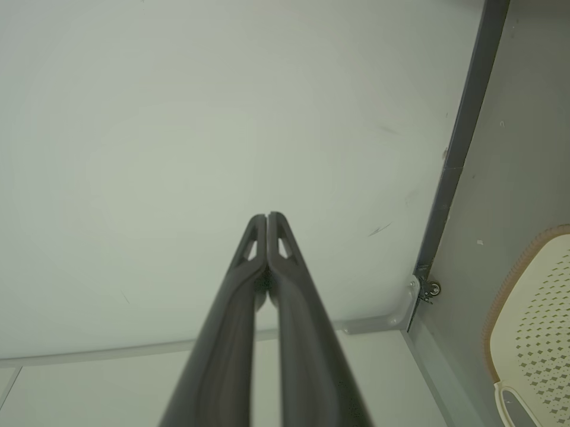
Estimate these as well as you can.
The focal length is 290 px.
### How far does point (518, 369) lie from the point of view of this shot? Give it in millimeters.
Point (518, 369) sits about 452 mm away.

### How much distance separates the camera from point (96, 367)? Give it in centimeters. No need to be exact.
76 cm or so.

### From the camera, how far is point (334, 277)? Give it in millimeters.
It's 807 mm away.

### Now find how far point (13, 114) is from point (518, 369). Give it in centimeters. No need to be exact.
That's roughly 88 cm.

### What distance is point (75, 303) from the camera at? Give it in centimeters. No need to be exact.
I'd estimate 70 cm.

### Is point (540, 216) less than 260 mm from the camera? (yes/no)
no

